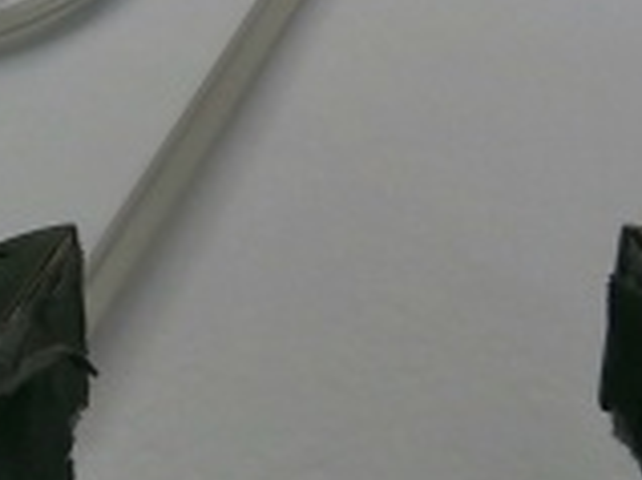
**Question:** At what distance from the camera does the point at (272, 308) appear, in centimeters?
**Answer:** Approximately 21.2cm

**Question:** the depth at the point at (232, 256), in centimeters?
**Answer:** Approximately 21.9cm

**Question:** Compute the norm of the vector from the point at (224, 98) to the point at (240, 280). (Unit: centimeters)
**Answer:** Approximately 5.9cm

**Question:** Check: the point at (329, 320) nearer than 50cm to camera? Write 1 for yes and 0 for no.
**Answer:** 1

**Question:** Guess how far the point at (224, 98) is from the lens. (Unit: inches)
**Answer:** Approximately 9.7in

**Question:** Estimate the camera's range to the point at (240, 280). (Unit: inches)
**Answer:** Approximately 8.5in

